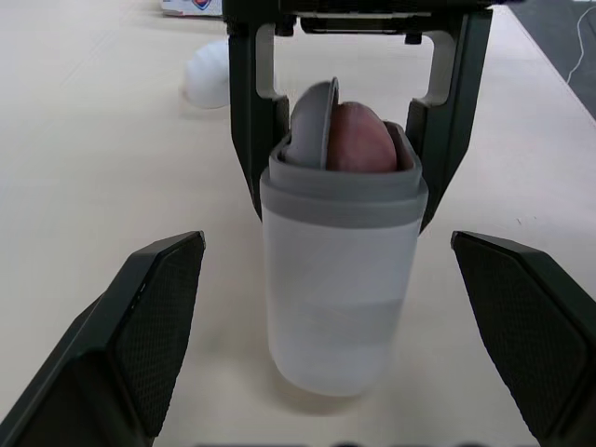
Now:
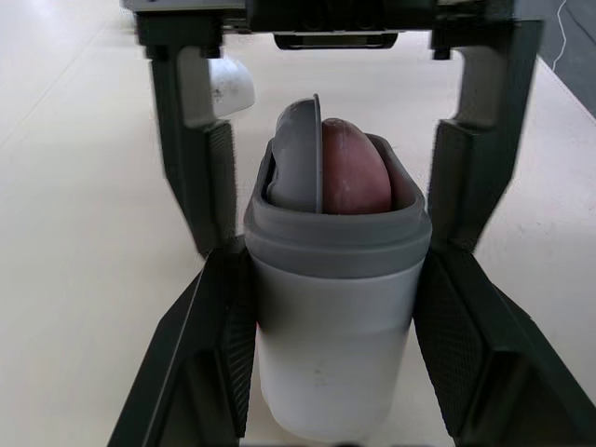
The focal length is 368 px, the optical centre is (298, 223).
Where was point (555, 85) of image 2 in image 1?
[564, 91]
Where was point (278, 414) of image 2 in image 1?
[287, 353]
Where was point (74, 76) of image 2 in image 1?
[104, 53]
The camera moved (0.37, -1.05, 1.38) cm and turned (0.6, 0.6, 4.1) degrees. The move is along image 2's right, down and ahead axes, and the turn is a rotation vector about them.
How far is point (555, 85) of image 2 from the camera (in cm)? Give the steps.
Match in image 1: (564, 91)
Lens distortion: small
Without the rotation = (564, 91) rotated by (-0.6, -0.6, -4.1) degrees = (547, 78)
Disparity in x = 547 - 555 = -8 px, too small to triangulate
Depth: about 27.5 cm
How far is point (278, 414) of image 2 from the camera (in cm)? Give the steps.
Match in image 1: (287, 353)
Lens distortion: small
Without the rotation = (287, 353) rotated by (-0.6, -0.6, -4.1) degrees = (293, 358)
Disparity in y = 358 - 414 = -56 px
Pixels from centre = 358 - 223 = 135 px
Depth = (focal length * move down - pixels from centre * move ahead) / disparity = (368 * (-1.05) - 135 * 1.38) / (-56) = (-386.4 - 186.3) / (-56) = -572.7 / (-56) = 10.2 cm
